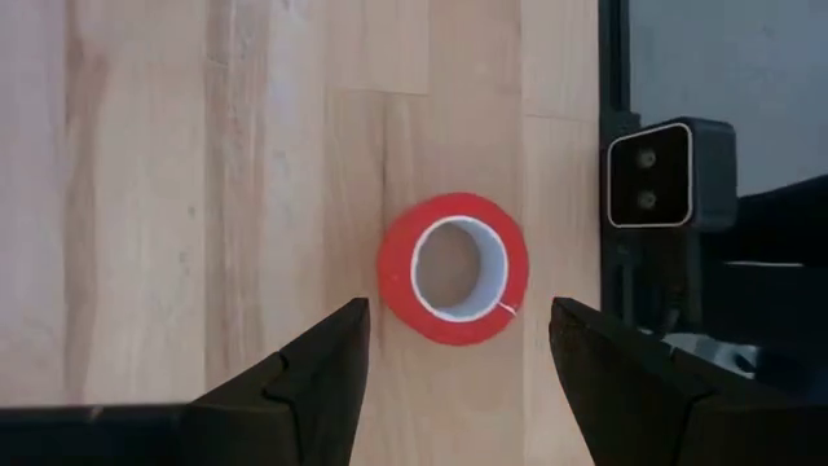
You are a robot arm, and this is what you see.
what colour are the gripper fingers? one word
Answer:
Black
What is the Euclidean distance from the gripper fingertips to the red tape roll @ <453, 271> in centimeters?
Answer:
The gap is 8.1 cm.
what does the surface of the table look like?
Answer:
It has a light wood grain with visible plank seams.
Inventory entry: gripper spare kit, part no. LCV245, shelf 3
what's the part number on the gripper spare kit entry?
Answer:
LCV245
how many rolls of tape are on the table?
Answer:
just one
